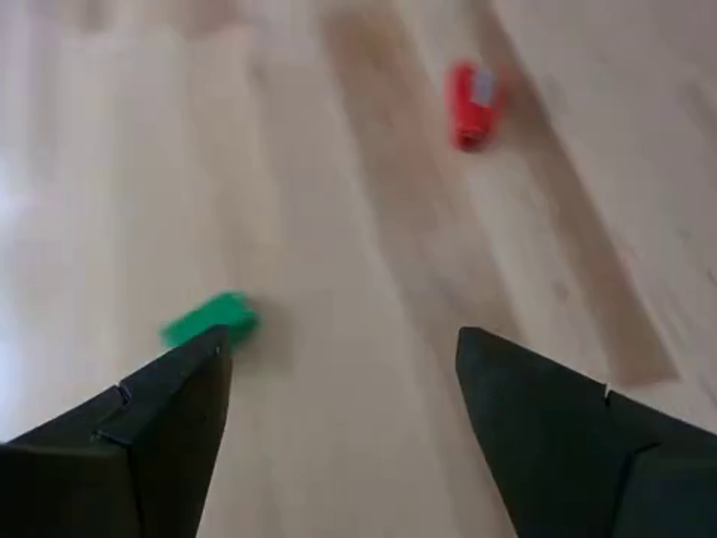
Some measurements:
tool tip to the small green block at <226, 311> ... 109 millimeters.
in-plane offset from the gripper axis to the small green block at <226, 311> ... Left 44 millimeters, then down 32 millimeters.
